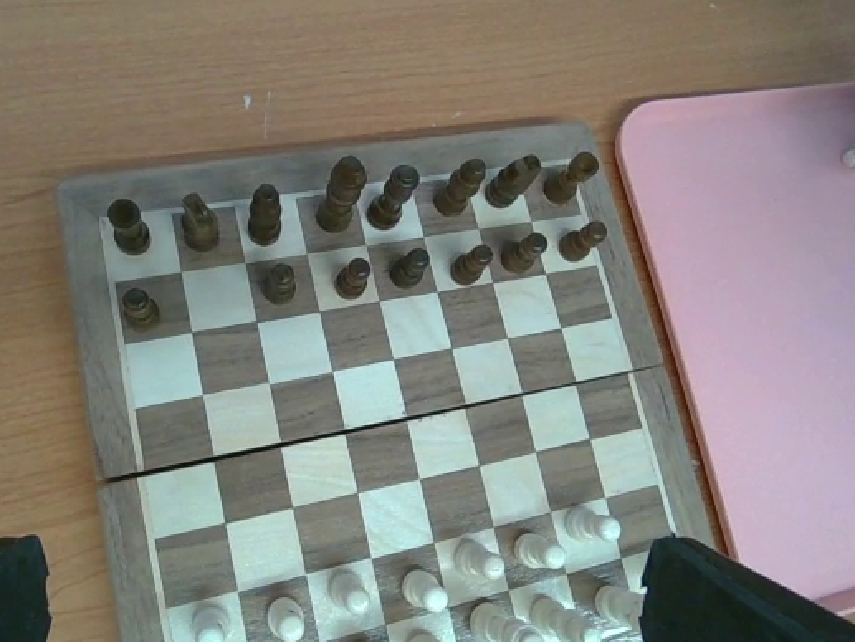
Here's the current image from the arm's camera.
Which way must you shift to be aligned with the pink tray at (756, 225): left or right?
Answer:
right
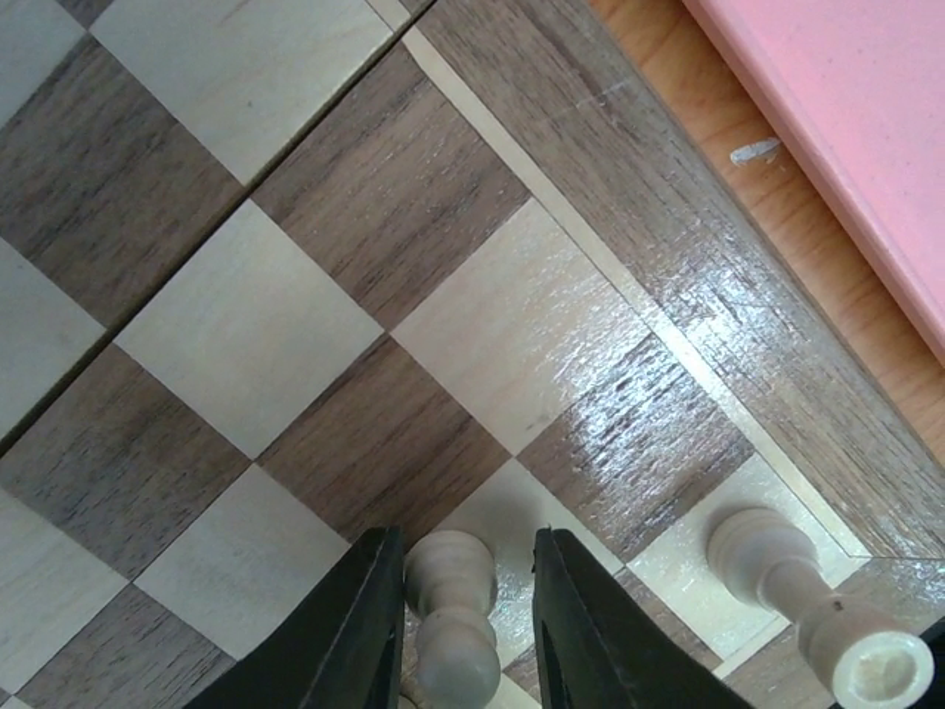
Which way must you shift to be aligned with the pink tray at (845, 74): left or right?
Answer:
right
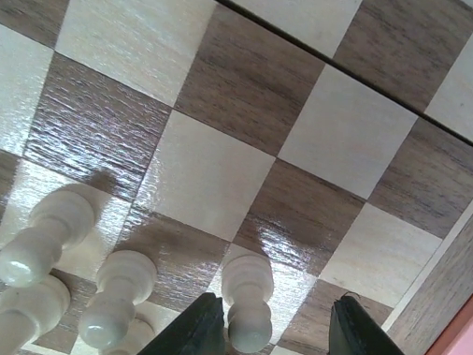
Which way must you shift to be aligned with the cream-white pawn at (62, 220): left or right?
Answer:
left
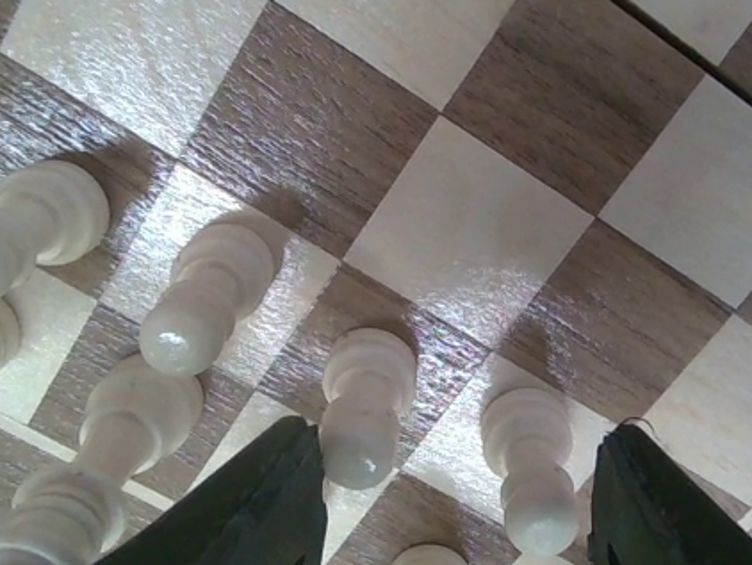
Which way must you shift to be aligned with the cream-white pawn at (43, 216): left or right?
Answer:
left
